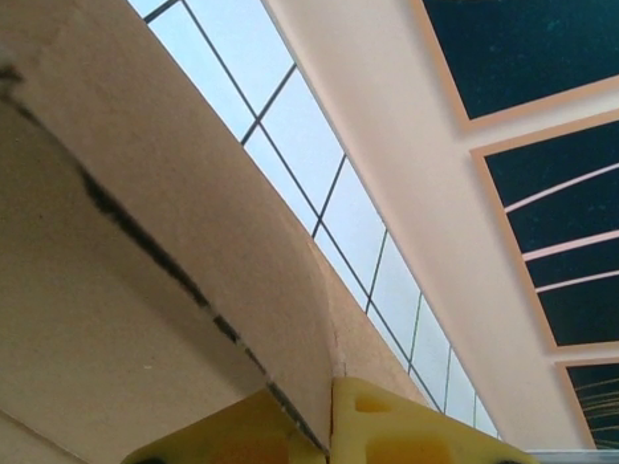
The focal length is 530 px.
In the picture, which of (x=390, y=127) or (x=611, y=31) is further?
(x=390, y=127)

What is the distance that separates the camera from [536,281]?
0.61 metres

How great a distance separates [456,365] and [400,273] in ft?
0.57

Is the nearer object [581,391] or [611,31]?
[611,31]

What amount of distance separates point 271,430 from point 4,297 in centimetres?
11.6

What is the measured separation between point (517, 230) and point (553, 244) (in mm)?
43

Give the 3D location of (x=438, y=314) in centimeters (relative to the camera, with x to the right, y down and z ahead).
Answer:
(15.9, 10.2, 64.8)

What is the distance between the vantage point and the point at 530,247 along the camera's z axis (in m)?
0.57

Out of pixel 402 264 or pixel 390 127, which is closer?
pixel 390 127

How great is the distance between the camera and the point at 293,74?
0.45 meters

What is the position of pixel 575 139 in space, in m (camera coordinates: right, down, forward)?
(0.248, -0.086, 0.479)

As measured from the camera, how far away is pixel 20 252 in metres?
0.14

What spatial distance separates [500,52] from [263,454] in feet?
1.48

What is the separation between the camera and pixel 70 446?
20.4cm

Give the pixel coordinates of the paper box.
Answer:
[92,264]

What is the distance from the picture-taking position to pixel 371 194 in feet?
1.79

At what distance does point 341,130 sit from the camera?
51.2cm

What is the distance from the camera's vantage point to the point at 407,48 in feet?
1.52
